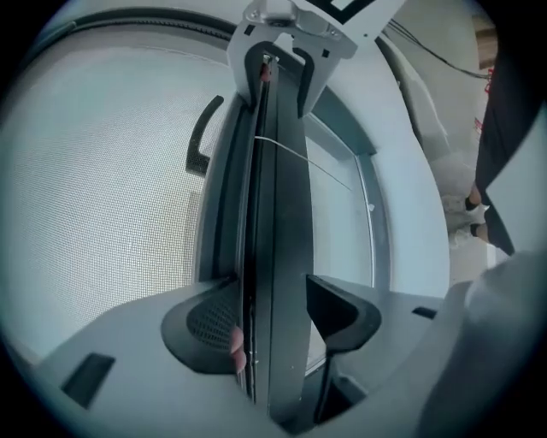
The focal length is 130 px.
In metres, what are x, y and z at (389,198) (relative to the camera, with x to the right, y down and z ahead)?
(0.563, -0.089, 0.507)

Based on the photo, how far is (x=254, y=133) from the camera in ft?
0.394

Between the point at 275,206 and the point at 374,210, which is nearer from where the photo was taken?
the point at 275,206

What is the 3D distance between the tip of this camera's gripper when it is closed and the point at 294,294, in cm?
2.4

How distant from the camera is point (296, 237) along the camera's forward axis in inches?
4.81

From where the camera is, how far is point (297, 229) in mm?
124

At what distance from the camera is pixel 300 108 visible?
0.142 meters

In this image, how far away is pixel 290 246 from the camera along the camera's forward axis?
11.8 centimetres

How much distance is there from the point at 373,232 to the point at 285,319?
2.111 feet

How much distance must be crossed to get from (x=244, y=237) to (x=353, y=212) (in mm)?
550

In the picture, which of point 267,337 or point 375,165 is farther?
point 375,165

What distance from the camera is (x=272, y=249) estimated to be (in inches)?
4.30

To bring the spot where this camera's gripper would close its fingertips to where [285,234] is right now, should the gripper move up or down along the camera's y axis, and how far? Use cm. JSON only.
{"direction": "up", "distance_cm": 3.7}

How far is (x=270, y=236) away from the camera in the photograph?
11.0cm

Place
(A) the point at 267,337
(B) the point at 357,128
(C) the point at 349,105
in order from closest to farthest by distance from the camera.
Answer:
(A) the point at 267,337 < (C) the point at 349,105 < (B) the point at 357,128

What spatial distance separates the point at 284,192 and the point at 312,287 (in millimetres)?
86

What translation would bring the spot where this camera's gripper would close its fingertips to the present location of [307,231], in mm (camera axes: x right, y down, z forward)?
(26, -39, 19)

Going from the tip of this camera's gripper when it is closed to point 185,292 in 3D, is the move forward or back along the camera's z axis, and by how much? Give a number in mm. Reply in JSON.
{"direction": "back", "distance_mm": 58}

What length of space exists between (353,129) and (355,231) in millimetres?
458

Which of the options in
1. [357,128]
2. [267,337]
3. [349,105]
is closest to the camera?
[267,337]

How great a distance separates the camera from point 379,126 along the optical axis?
0.419 m

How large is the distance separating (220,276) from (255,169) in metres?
0.095

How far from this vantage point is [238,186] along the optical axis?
4.26 inches

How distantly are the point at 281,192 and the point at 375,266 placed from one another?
0.666m

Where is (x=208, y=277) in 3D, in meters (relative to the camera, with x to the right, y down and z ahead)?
(-0.047, 0.044, 0.083)

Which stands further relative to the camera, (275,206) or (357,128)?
(357,128)

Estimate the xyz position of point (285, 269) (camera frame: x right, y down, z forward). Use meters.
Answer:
(0.011, 0.047, 0.113)
